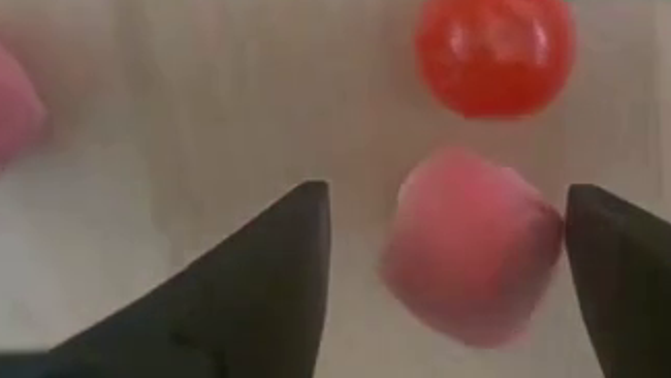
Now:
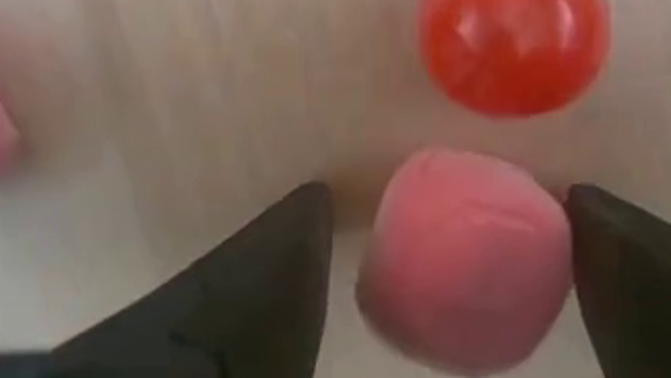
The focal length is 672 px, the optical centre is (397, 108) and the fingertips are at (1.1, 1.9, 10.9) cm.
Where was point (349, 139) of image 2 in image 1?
[348, 132]
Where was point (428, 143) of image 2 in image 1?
[422, 139]
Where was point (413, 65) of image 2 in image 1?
[408, 71]
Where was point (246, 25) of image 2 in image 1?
[259, 28]
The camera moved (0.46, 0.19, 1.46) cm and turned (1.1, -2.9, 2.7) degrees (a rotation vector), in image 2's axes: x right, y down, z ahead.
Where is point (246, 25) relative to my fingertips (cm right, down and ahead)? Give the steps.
Same point in image 1: (259, 28)
Lens distortion: small
Without the rotation = (259, 28) rotated by (-1.1, 2.9, -2.7) degrees = (291, 47)
Parallax in x = 291 − 246 = 45 px
Pixels from centre = 291 − 397 = -106 px
Depth = (focal length × move right − pixels from centre × move ahead) ÷ parallax = (672 × 0.46 − (-106) × 1.46) ÷ 45 = (309.12 − (-154.76)) ÷ 45 = 463.88 ÷ 45 = 10.3 cm
Right of the camera = (x − centre x) × depth ÷ focal length = (246 − 397) × 10.3 ÷ 672 = -2.3 cm
Down from the camera = (y − centre y) × depth ÷ focal length = (25 − 108) × 10.3 ÷ 672 = -1.3 cm
From the fingertips = (right, down, depth) − fingertips = (-2.3, -1.3, 10.3) − (1.1, 1.9, 10.9) = (-3.4, -3.2, -0.6) cm
Is that point where the fingertips would close? no
